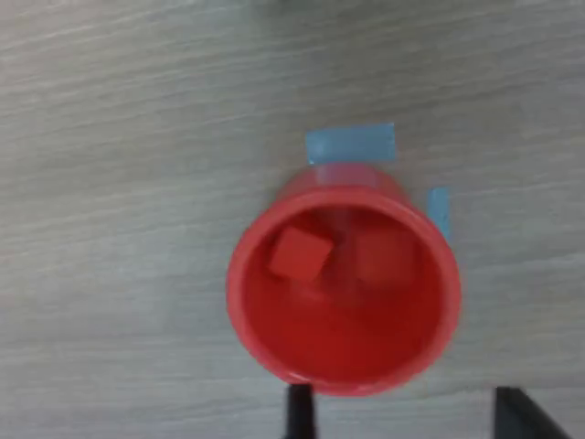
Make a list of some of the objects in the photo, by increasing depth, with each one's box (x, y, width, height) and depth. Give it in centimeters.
- red cube: [269, 226, 65, 56]; 27.5 cm
- blue tape strip: [306, 123, 90, 42]; 27.8 cm
- blue tape strip: [427, 187, 24, 54]; 28.7 cm
- red cup: [227, 164, 234, 231]; 30.1 cm

